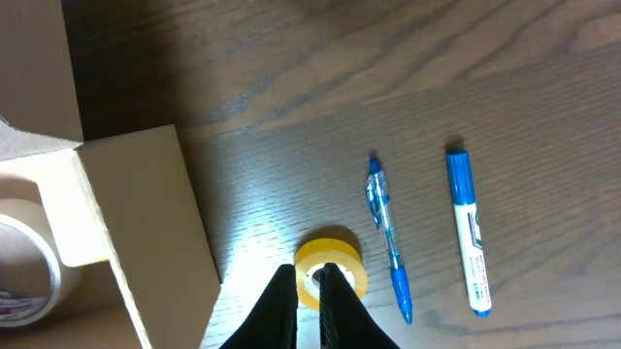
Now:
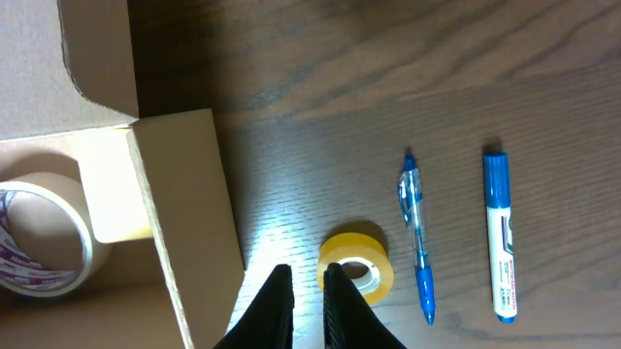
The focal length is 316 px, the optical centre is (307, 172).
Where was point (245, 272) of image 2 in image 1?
[220, 286]
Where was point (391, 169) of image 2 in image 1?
[358, 173]
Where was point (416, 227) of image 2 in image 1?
[386, 228]
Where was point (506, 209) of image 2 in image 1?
[471, 206]
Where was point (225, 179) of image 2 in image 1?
[194, 194]
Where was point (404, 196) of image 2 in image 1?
[371, 199]
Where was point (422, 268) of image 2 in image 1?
[396, 268]
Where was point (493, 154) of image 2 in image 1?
[455, 152]
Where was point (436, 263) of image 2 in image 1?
[410, 262]
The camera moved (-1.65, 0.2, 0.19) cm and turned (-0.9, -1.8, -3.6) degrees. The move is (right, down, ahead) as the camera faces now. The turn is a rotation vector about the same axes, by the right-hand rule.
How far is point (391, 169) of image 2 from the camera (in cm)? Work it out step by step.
Match in image 1: (358, 173)
Lens distortion: small
Corrected for the turn = (358, 173) rotated by (0.9, 1.8, 3.6) degrees = (368, 172)
Disparity in x = 368 - 391 = -23 px
Pixels from centre = 368 - 307 = 61 px
Depth = (focal length * move right - pixels from centre * move ahead) / disparity = (316 * (-1.65) - 61 * 0.19) / (-23) = (-521.4 - 11.59) / (-23) = -532.99 / (-23) = 23.2 cm
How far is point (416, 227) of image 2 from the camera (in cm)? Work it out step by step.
Match in image 1: (386, 228)
Lens distortion: small
Corrected for the turn = (386, 228) rotated by (0.9, 1.8, 3.6) degrees = (393, 229)
Disparity in x = 393 - 416 = -23 px
Pixels from centre = 393 - 307 = 86 px
Depth = (focal length * move right - pixels from centre * move ahead) / disparity = (316 * (-1.65) - 86 * 0.19) / (-23) = (-521.4 - 16.34) / (-23) = -537.74 / (-23) = 23.4 cm
